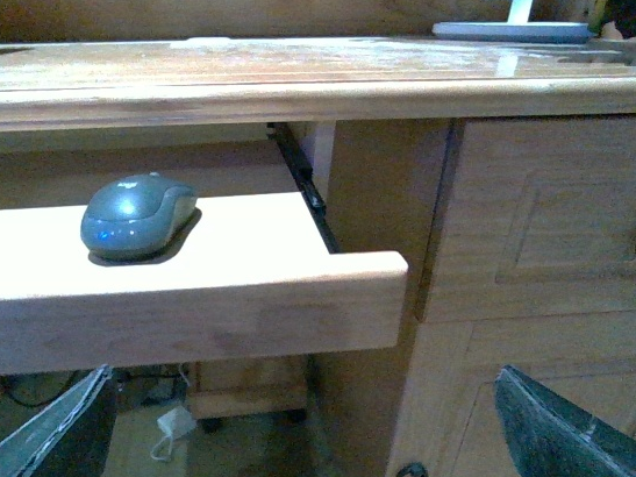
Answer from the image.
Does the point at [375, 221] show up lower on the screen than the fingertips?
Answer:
No
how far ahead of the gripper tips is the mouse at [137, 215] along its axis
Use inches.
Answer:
Approx. 6.1 in
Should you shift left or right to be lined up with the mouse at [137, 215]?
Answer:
Left
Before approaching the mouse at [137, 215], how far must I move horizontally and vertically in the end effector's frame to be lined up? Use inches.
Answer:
Left 3.0 in; down 1.0 in
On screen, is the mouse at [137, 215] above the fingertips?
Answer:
Yes
